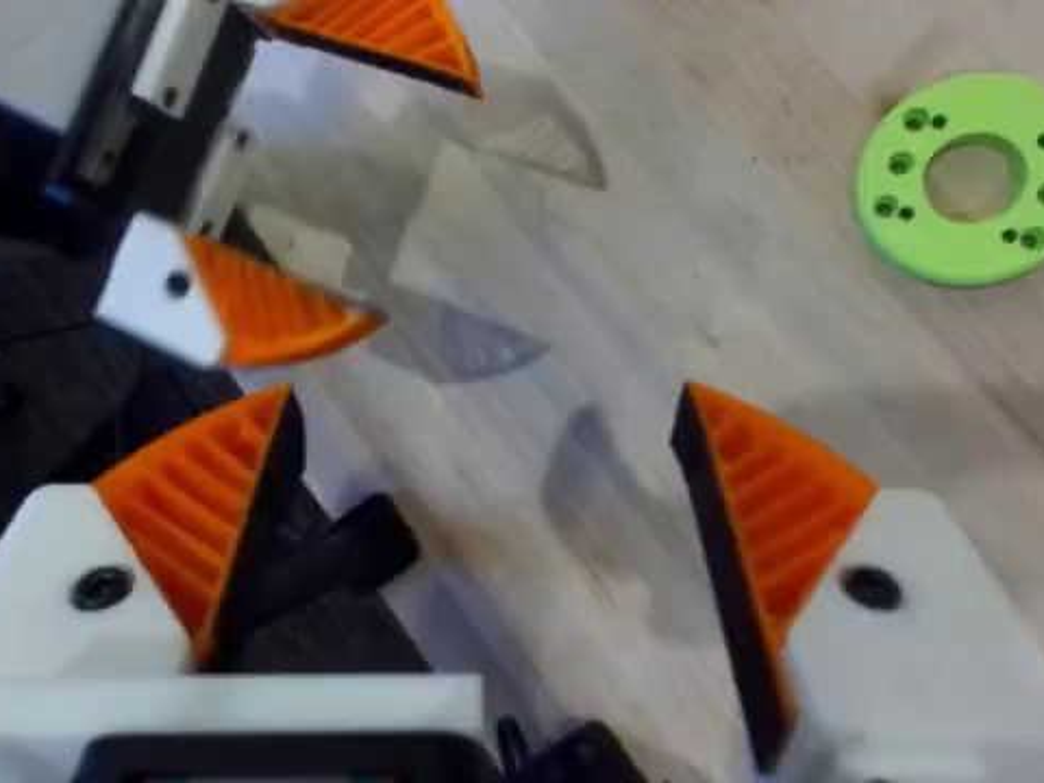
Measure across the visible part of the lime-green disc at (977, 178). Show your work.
Real span ≈ 8.9 cm
Edge pixels: (977, 75), (977, 283)
Span in the image = 283 − 75 = 208 px
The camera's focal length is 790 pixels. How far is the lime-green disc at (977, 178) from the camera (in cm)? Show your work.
Depth = focal length × real span ÷ span in the image = 790 × 8.9 ÷ 208 = 33.8 cm
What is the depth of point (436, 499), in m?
0.451
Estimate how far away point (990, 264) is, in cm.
33.7
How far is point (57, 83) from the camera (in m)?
0.267
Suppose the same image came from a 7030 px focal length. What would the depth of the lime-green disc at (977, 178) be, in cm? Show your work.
Depth = focal length × real span ÷ span in the image = 7030 × 8.9 ÷ 208 = 300.8 cm
